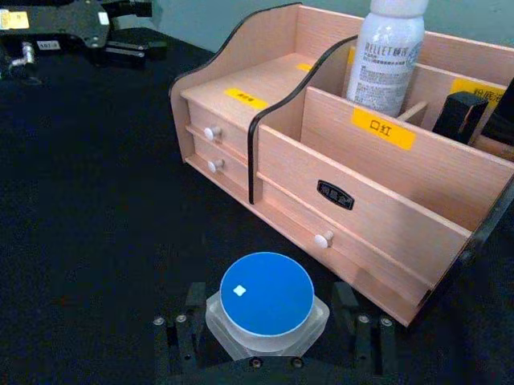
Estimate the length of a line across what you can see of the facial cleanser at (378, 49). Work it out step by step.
Actual span ≈ 4.4 cm
Edge pixels: (356, 44), (417, 60)
Span in pixels = sqrt((417 - 356)^2 + (60 - 44)^2) = 63 px
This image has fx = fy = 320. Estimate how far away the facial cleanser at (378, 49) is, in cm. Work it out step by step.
Distance = focal length * actual span / span in pixels = 320 * 4.4 / 63 = 22.3 cm
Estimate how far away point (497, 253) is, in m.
0.264
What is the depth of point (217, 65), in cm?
32.7
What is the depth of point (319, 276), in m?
0.252
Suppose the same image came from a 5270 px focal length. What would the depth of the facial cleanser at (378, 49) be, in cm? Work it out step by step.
Distance = focal length * actual span / span in pixels = 5270 * 4.4 / 63 = 368.1 cm
